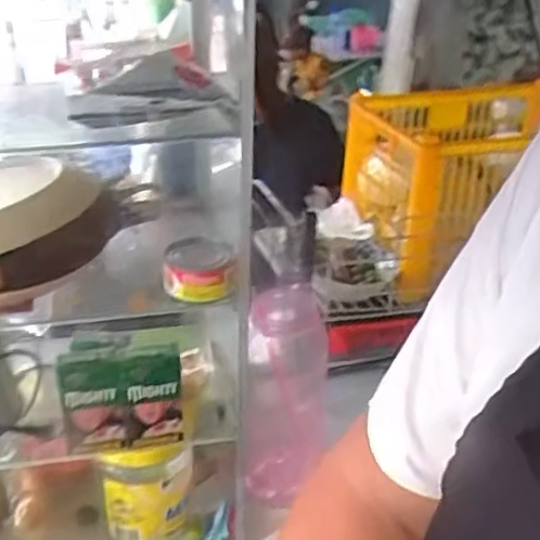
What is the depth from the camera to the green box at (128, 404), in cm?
66.2
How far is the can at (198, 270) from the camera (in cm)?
62.5
